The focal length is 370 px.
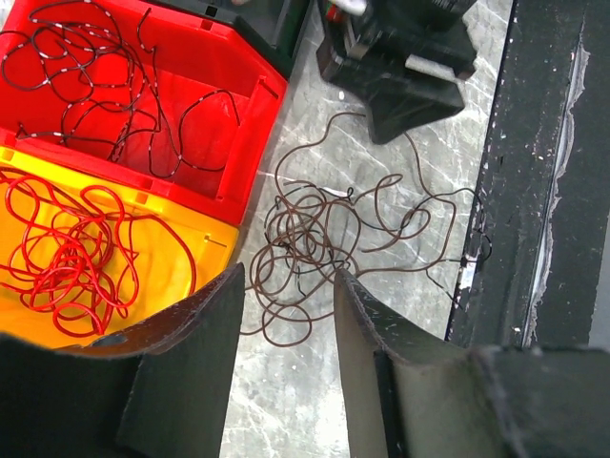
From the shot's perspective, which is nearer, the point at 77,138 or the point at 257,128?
the point at 257,128

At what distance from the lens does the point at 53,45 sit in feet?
0.875

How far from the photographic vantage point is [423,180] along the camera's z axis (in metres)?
0.323

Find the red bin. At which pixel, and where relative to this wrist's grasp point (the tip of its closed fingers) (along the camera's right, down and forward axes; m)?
[253, 124], offset (-0.032, -0.097, 0.128)

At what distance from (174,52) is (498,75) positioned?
27.9 cm

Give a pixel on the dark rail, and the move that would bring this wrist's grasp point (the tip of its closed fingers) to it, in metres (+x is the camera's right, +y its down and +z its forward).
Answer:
(534, 191), offset (0.208, -0.053, 0.176)

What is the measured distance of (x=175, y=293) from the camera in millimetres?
301

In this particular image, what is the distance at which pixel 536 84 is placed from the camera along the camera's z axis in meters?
0.334

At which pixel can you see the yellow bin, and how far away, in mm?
(205, 239), 264 mm

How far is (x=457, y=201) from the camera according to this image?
323 millimetres

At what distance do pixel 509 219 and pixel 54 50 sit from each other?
0.384 m

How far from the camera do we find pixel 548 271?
1.040 ft

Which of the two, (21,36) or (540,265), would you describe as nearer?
(21,36)

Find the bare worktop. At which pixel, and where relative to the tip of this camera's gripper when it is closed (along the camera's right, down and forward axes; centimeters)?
(416, 296), offset (10.1, 3.7, 16.5)

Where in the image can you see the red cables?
[67, 239]

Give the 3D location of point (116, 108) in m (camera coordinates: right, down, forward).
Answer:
(-0.157, -0.103, 0.311)

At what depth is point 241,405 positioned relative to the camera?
299mm

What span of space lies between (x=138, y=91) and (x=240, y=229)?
0.477 feet

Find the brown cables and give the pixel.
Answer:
(315, 239)

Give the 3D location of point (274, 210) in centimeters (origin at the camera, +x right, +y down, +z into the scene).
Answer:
(-2.4, -1.8, 31.4)

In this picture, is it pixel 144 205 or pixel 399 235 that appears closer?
pixel 144 205

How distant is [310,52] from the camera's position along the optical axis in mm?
328

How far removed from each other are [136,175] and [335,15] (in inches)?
5.86
